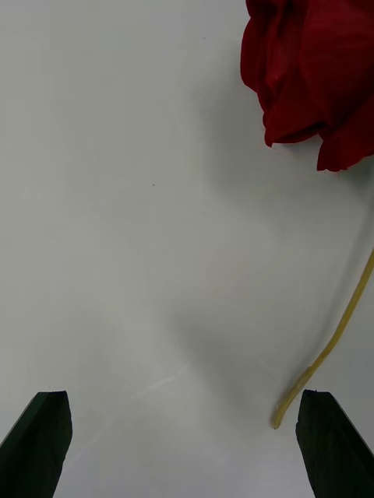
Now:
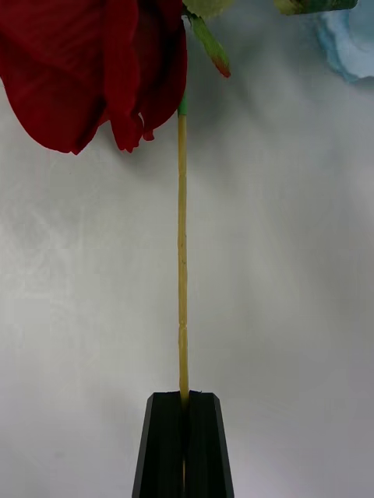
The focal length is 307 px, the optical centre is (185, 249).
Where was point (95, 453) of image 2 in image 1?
out of view
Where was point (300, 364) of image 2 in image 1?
out of view
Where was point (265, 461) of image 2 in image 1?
out of view
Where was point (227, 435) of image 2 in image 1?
out of view
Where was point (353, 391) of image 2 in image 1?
out of view
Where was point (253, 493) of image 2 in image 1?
out of view
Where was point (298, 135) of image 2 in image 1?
out of view
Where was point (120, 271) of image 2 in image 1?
out of view
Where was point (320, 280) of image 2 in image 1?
out of view
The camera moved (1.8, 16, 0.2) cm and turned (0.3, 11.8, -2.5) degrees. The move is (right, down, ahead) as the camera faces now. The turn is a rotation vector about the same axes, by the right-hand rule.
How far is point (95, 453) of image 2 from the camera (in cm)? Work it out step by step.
Same point in image 1: out of view, so can't triangulate
Depth ≈ 16.7 cm
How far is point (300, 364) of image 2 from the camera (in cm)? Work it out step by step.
Same point in image 1: out of view, so can't triangulate
Depth ≈ 17.1 cm
